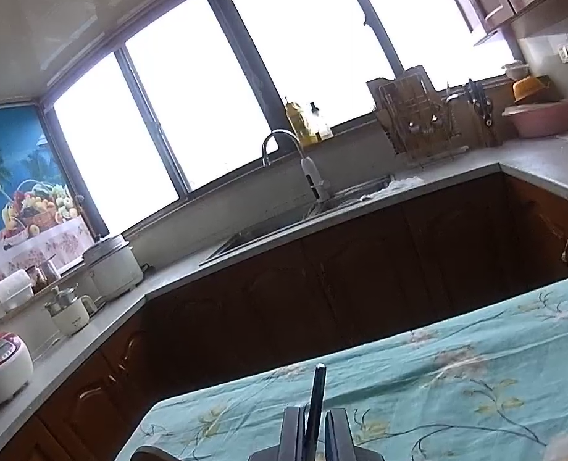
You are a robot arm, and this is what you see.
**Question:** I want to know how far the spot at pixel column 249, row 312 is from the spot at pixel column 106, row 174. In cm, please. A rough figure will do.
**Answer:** 146 cm

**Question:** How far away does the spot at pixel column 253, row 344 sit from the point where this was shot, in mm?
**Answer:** 1434 mm

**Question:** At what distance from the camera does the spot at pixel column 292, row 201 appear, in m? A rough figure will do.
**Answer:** 1.85 m

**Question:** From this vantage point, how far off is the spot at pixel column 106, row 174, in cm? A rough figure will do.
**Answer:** 222 cm

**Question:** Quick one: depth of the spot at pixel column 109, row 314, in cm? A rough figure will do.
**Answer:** 147 cm

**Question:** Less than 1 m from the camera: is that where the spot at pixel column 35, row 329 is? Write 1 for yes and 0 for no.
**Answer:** 0

